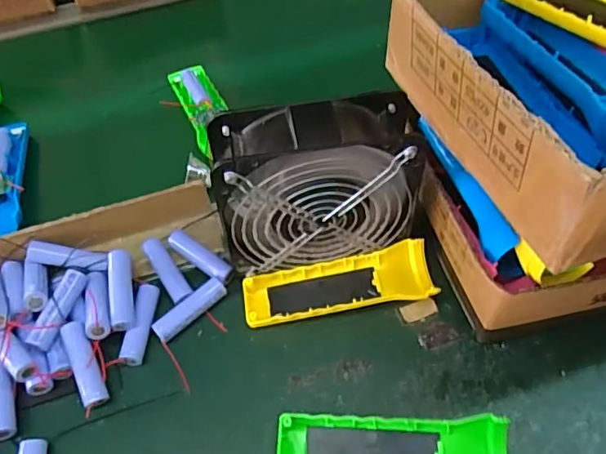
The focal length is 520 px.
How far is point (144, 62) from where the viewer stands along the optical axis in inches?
33.34

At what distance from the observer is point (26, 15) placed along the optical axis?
72.8 cm

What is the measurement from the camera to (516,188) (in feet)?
0.89

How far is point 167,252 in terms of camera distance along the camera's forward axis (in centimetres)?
45.9

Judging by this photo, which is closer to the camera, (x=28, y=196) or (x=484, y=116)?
(x=484, y=116)

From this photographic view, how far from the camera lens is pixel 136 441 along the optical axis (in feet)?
1.26

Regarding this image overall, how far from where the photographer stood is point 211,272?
452 millimetres

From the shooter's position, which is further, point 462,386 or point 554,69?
point 462,386

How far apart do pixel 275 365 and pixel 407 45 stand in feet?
0.84

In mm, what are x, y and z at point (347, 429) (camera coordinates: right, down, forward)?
(32, 144, 371)

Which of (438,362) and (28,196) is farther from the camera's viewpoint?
(28,196)

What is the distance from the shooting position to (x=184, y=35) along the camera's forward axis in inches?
33.53

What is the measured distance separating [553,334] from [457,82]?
9.17 inches

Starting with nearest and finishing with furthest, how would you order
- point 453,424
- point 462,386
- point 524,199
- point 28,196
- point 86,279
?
1. point 524,199
2. point 453,424
3. point 462,386
4. point 86,279
5. point 28,196

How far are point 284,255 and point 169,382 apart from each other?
5.25 inches

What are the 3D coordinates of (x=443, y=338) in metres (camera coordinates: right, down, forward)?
(0.111, 0.089, 0.417)

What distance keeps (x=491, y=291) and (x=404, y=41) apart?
0.18 m

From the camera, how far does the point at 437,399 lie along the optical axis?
0.39 meters

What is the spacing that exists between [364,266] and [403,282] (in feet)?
0.12

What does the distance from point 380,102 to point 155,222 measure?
221mm

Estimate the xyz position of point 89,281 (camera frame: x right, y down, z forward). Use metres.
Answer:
(-0.179, 0.046, 0.440)

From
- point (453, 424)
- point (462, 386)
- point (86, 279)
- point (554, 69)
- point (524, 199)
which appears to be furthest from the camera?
point (86, 279)

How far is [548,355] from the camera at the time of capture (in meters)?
0.41
